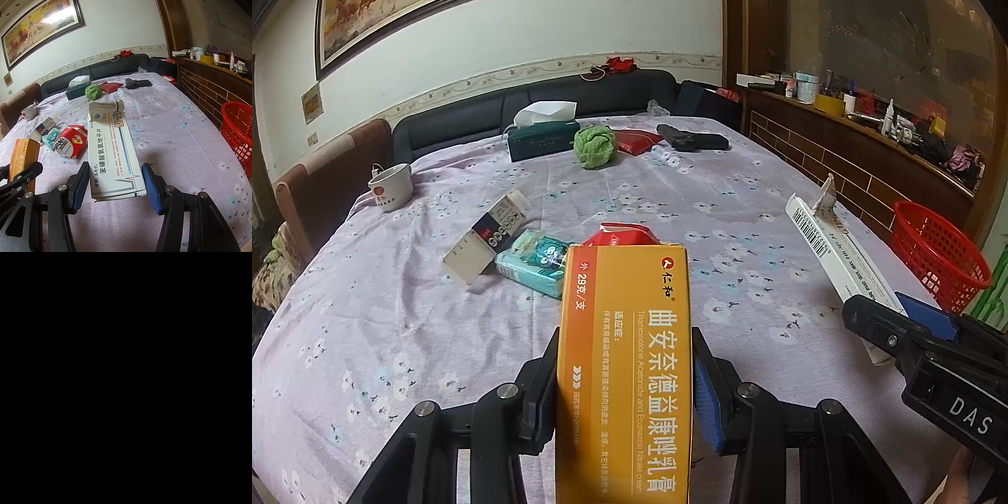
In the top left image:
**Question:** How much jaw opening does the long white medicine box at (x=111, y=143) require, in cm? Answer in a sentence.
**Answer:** A gripper closing on the long white medicine box at (x=111, y=143) needs an opening of about 4.9 cm.

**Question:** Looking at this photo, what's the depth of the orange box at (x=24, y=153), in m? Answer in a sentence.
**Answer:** The range from the camera to the orange box at (x=24, y=153) is 0.128 m.

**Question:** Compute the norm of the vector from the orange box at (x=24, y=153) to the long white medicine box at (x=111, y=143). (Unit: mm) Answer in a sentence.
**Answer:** The straight-line distance between the orange box at (x=24, y=153) and the long white medicine box at (x=111, y=143) is 122 mm.

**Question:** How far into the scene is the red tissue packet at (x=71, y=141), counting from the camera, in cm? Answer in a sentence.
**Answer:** Along the camera's viewing axis, the red tissue packet at (x=71, y=141) is 23.9 cm out.

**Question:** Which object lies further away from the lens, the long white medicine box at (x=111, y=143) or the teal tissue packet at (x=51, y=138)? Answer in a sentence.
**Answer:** For the long white medicine box at (x=111, y=143) versus the teal tissue packet at (x=51, y=138), the deeper object is the teal tissue packet.

